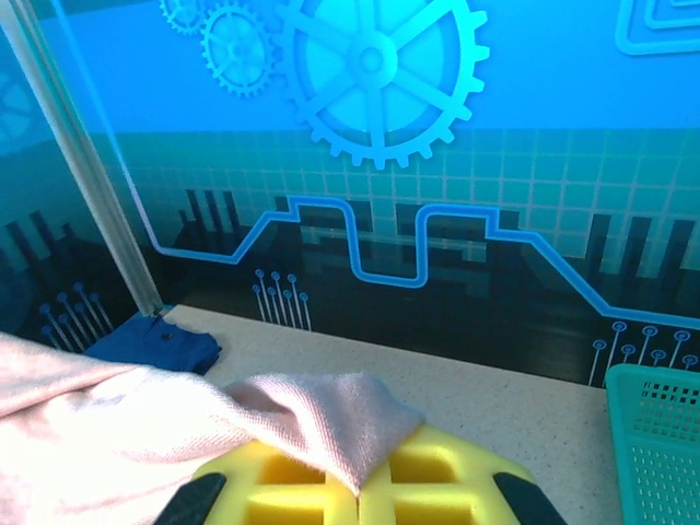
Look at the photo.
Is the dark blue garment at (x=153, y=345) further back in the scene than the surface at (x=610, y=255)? yes
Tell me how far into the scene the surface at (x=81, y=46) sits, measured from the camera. about 71.3 centimeters
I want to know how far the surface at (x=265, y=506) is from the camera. about 5.8 centimeters
